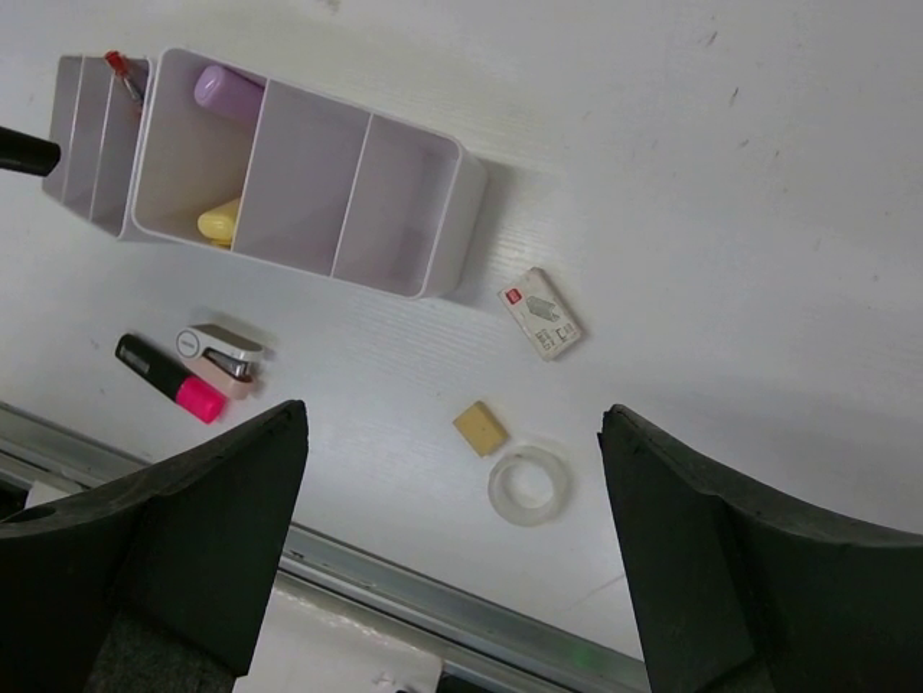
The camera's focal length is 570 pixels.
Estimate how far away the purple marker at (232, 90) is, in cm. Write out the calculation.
Physical size ≈ 2.3 cm
Edge pixels: (221, 114), (240, 75)
Apparent size = √((240 − 221)² + (114 − 75)²) = 43 px
Depth = focal length × physical size ÷ apparent size = 570 × 2.3 ÷ 43 = 30.5 cm
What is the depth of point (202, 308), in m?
0.448
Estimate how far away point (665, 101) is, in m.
0.347
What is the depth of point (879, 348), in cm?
33.1
